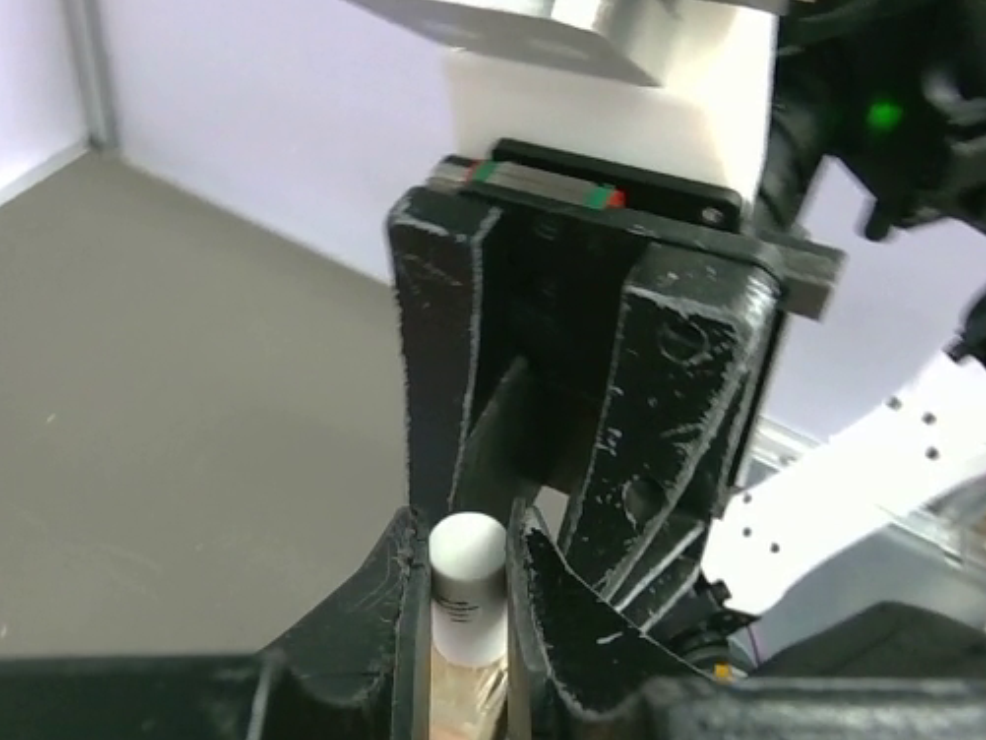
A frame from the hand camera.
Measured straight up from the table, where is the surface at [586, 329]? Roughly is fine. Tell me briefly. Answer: Relative to the table, the height of the surface at [586, 329] is 18in.
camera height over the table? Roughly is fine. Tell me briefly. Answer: The lens's height over the table is 22in.
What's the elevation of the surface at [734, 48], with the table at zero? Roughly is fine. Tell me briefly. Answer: The surface at [734, 48] is 20in above the table.
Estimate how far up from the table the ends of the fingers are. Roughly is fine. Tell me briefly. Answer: The tool tip's height over the table is 17in.
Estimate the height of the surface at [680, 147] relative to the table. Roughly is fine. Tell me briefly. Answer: The surface at [680, 147] is 19in above the table.
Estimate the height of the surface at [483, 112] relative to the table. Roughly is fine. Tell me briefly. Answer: Relative to the table, the height of the surface at [483, 112] is 19in.
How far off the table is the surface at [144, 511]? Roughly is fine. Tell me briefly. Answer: The surface at [144, 511] is 0in above the table.
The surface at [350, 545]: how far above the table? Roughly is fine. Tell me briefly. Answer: The surface at [350, 545] is 0in above the table.
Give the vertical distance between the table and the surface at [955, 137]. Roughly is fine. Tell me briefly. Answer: Relative to the table, the height of the surface at [955, 137] is 19in.
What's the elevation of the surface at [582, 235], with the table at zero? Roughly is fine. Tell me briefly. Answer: Relative to the table, the height of the surface at [582, 235] is 19in.
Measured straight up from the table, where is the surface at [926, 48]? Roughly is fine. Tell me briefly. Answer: Measured up from the table, the surface at [926, 48] is at 19in.
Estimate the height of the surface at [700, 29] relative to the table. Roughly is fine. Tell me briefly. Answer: Relative to the table, the height of the surface at [700, 29] is 20in.
